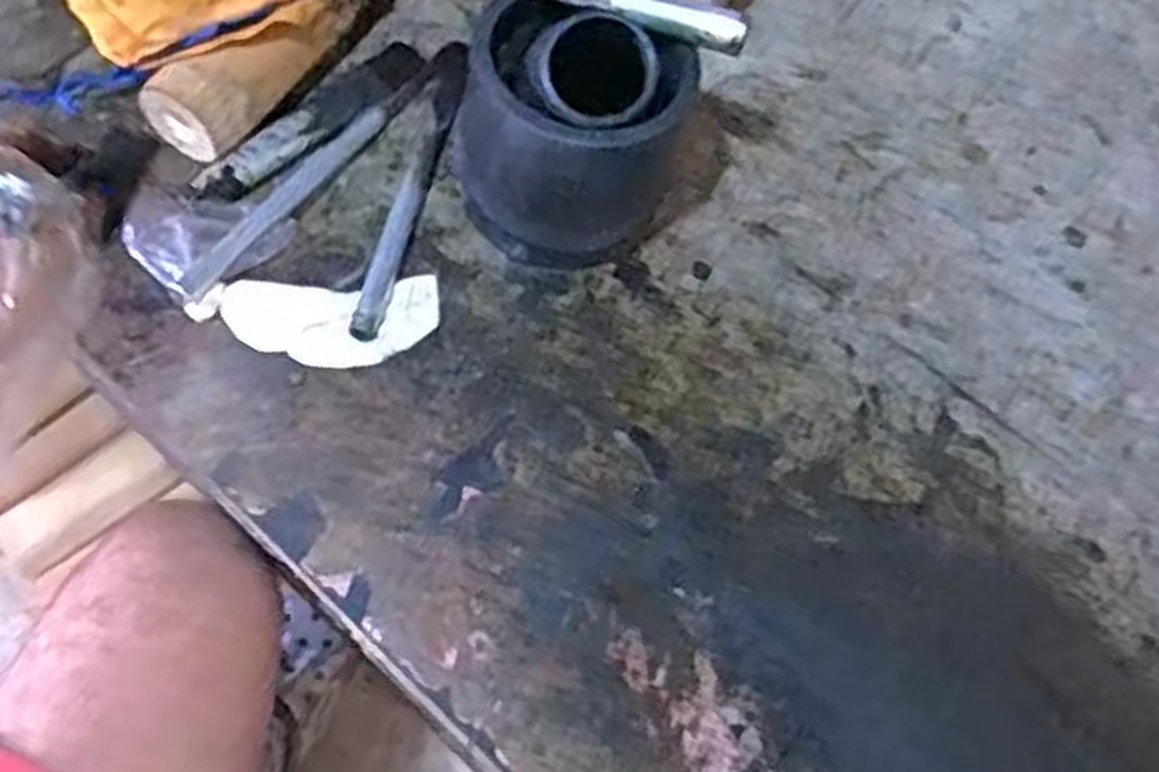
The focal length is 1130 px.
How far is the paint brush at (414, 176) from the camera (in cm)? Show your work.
Edges: (459, 41), (364, 342)
Real size across the view: about 16.3 cm
Size in pixels = sqrt((459 - 364)^2 + (342 - 41)^2) = 316 px
Depth = focal length * real size / size in pixels = 1130 * 16.3 / 316 = 58.3 cm
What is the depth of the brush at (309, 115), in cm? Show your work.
Edges: (198, 199), (414, 48)
Real size across the view: about 13.9 cm
Size in pixels = sqrt((414 - 198)^2 + (199 - 48)^2) = 264 px
Depth = focal length * real size / size in pixels = 1130 * 13.9 / 264 = 59.5 cm
